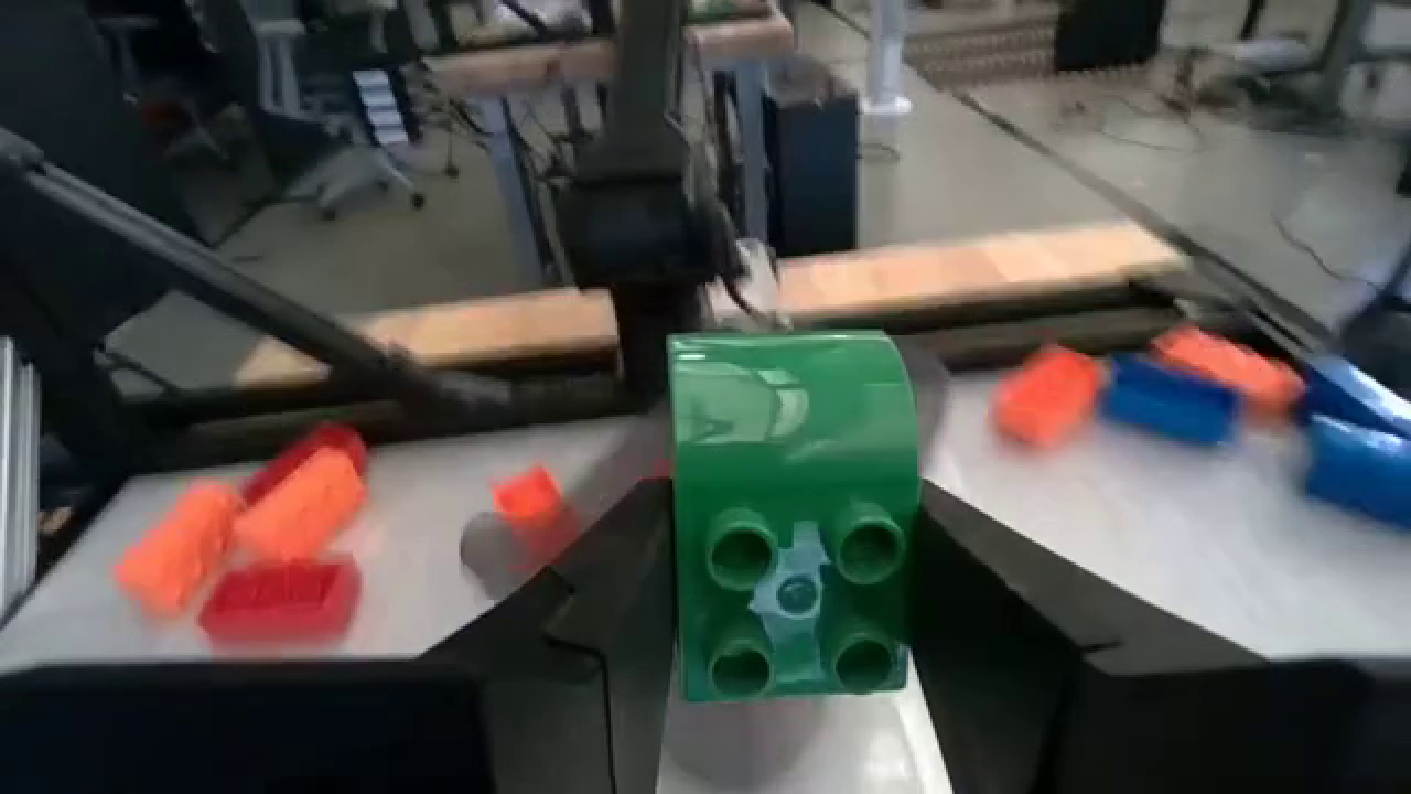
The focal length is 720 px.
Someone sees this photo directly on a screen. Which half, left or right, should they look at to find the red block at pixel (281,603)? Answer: Left
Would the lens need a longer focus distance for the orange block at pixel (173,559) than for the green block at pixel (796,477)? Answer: Yes
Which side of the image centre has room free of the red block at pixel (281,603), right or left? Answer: Right
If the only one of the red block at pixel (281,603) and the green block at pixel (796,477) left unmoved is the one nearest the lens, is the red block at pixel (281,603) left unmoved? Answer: No
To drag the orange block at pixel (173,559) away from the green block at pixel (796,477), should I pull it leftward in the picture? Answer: Yes
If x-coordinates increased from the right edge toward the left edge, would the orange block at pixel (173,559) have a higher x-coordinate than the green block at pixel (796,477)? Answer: Yes
